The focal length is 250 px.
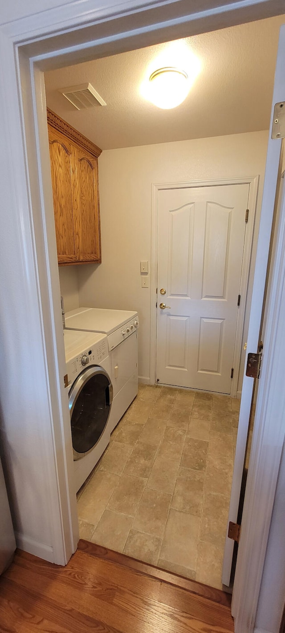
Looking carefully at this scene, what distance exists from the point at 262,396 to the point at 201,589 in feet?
3.23

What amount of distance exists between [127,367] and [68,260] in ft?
3.27

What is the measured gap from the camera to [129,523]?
1.36 meters

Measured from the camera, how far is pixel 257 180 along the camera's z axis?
2.09 m

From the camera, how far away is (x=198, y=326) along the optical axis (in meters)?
2.51

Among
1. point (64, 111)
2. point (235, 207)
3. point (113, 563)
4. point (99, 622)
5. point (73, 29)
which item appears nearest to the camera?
point (73, 29)

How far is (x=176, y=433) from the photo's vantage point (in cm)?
206

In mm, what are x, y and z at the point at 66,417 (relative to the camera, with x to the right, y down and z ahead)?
(-318, 420, 1058)

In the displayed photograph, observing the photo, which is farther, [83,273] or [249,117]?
[83,273]

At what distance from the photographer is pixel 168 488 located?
5.16ft

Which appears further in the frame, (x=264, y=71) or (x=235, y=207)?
(x=235, y=207)

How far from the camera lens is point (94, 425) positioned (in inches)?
63.3

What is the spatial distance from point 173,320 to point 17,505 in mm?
1860

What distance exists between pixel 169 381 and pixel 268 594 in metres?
1.91

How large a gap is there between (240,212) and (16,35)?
190 cm

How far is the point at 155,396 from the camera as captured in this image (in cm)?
259

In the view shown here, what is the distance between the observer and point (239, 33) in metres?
1.10

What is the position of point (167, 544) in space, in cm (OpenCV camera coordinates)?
(13, 114, 127)

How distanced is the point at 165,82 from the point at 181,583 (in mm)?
2415

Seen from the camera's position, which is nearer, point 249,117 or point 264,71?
point 264,71

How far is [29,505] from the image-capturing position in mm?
1149

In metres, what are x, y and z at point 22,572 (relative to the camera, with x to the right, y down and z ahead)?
(-0.54, 1.15, 1.14)

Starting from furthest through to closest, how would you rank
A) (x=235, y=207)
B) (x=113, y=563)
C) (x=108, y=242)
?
1. (x=108, y=242)
2. (x=235, y=207)
3. (x=113, y=563)
